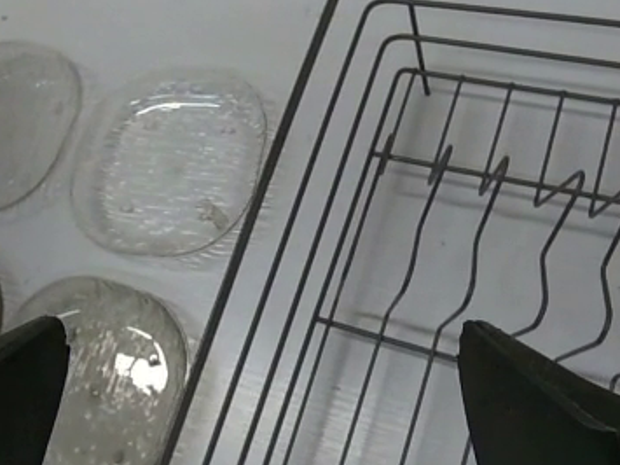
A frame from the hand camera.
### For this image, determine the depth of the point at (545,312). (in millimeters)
385 mm

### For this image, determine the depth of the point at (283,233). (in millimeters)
445 mm

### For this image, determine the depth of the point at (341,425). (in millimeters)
392 mm

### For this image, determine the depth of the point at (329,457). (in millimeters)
387 mm

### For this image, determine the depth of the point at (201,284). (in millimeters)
447 mm

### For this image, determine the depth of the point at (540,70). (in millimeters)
440 mm

